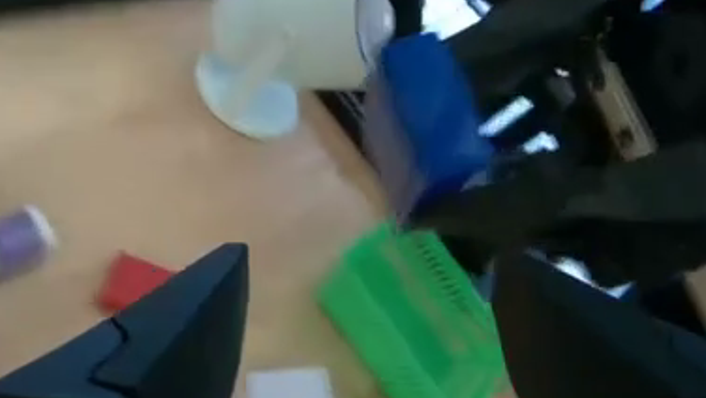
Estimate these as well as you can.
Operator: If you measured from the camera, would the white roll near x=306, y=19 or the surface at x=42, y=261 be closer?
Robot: The surface at x=42, y=261.
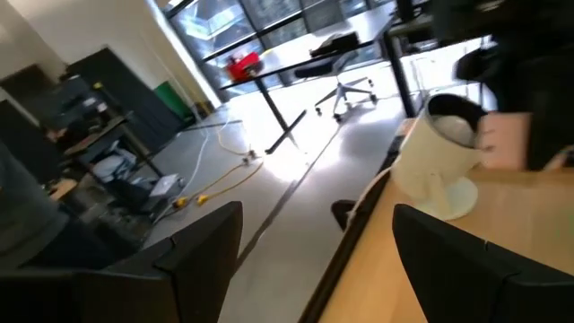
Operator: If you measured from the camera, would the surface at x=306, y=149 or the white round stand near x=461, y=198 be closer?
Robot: The white round stand near x=461, y=198.
